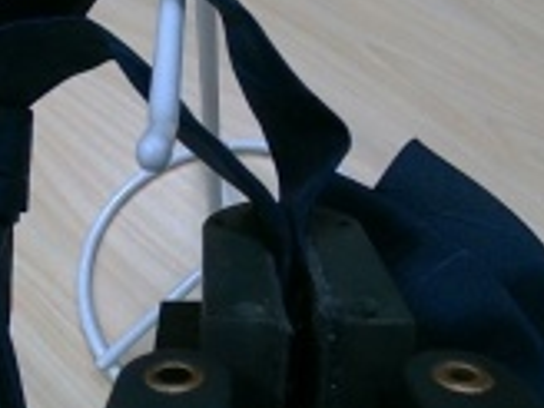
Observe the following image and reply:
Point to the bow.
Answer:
(485, 283)

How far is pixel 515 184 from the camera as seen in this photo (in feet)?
1.110

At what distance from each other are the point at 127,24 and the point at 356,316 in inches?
13.53

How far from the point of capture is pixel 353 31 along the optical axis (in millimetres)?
388

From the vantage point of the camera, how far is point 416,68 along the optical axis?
375 mm

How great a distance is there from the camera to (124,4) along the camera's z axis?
0.398 m

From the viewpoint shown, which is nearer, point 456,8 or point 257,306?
point 257,306

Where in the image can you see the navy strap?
(240, 71)

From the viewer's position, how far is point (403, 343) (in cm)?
7.7

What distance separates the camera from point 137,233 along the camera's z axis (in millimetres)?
317

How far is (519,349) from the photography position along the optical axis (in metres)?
0.097

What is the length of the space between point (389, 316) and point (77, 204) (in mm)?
268

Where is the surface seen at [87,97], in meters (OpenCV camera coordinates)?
(-0.093, -0.053, 0.358)

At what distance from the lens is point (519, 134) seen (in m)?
0.354

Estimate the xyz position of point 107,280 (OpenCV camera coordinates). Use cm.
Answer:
(-7.1, 3.3, 30.4)

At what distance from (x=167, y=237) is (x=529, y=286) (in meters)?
0.224
